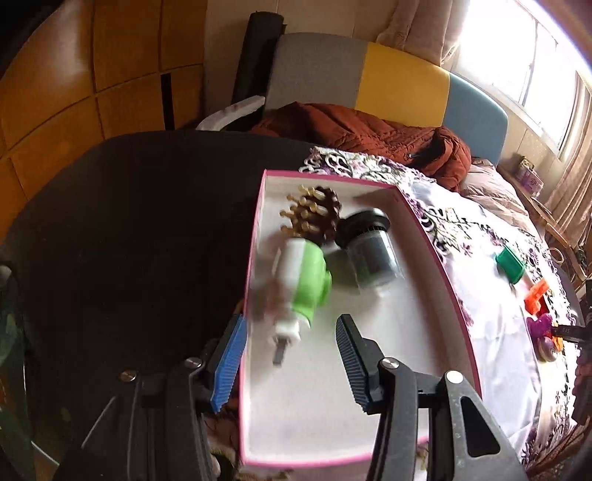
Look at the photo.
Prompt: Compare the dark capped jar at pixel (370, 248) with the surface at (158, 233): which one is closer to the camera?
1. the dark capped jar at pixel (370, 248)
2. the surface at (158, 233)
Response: 1

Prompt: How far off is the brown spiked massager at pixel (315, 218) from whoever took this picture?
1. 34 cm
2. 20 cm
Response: 2

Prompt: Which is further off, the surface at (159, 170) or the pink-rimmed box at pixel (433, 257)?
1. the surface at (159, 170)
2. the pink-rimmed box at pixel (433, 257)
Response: 1

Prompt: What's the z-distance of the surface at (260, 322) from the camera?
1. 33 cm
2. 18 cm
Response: 2

